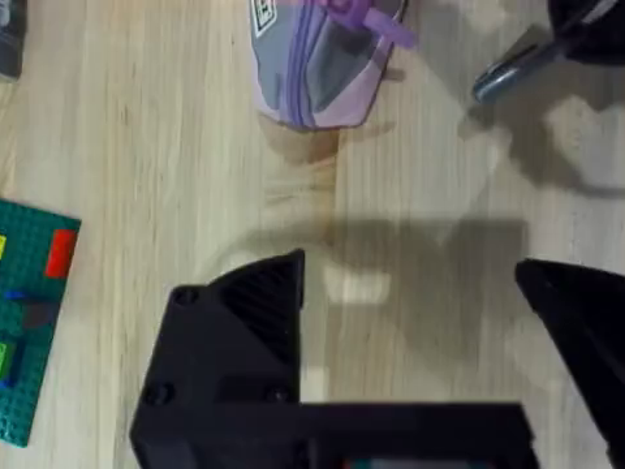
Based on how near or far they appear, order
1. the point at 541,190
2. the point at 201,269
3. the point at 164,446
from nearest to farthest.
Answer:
the point at 164,446, the point at 541,190, the point at 201,269

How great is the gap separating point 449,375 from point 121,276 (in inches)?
8.76

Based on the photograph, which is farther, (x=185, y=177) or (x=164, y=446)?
(x=185, y=177)

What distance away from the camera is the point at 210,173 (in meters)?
0.32

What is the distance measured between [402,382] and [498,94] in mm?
178

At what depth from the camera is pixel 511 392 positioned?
0.922 feet

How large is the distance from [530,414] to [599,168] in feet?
0.49

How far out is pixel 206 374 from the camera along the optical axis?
0.13 metres

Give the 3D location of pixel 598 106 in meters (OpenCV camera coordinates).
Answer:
(0.168, -0.075, 0.282)

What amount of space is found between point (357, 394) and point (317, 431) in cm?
19.9

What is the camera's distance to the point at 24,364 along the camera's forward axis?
0.33 meters

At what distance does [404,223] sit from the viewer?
29.5 centimetres

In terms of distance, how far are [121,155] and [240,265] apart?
0.11m

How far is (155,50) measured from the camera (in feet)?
1.06

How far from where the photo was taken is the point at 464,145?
292 mm

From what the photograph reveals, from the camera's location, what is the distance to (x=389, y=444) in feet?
0.34

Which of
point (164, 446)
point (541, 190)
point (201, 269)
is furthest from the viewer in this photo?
point (201, 269)

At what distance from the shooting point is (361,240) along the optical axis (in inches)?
11.73

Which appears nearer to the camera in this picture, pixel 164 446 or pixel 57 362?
pixel 164 446

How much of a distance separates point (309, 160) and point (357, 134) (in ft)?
0.11

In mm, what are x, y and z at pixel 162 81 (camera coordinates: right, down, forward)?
(-102, -104, 323)

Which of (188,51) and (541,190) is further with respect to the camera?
(188,51)

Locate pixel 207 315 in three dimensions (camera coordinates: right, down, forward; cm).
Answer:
(-3.4, 2.6, 15.2)
